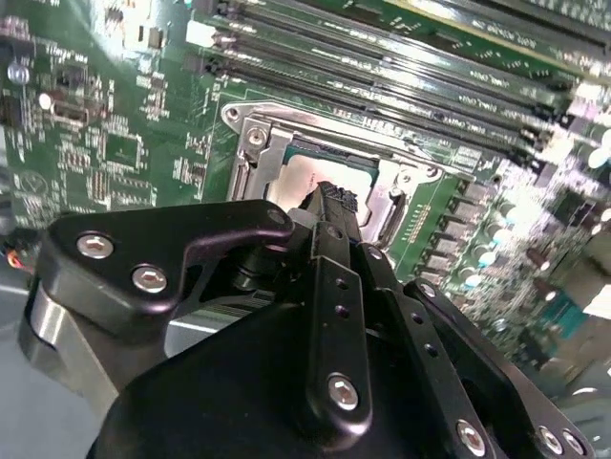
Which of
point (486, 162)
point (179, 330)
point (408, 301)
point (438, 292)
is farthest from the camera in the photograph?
point (179, 330)

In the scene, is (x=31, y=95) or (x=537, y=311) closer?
(x=31, y=95)

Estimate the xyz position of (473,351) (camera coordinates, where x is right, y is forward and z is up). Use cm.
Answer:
(4.5, 9.9, -3.3)

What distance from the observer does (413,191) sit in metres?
0.177

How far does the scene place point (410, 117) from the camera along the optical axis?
6.40 inches

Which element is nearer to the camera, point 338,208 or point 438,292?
point 438,292

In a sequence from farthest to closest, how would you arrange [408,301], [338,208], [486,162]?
1. [486,162]
2. [338,208]
3. [408,301]

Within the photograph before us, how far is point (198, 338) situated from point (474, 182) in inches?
6.52

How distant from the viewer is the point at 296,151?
166 mm

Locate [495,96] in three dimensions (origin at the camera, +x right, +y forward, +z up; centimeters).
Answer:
(8.0, 15.7, 5.5)

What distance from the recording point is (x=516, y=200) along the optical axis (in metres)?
0.184

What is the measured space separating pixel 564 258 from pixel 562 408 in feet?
0.255

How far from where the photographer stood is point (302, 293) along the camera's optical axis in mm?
93

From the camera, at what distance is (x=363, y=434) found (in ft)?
0.212

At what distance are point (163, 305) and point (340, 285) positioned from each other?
0.043 m

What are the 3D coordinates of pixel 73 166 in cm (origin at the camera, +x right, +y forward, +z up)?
(-10.7, 17.4, 2.8)

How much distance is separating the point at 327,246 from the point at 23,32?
5.76 inches

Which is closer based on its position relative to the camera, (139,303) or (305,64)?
(139,303)

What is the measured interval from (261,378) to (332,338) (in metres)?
0.016

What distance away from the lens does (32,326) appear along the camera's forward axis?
72 millimetres

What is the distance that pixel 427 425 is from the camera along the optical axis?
68 millimetres

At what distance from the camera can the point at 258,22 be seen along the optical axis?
14.3 centimetres

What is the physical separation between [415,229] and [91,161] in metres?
0.159
